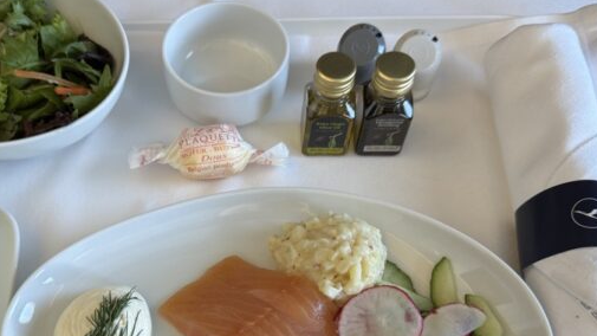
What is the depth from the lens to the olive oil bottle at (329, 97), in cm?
33.5
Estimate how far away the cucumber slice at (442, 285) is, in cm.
32.2
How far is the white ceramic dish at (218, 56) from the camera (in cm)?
37.1
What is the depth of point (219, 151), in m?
0.349
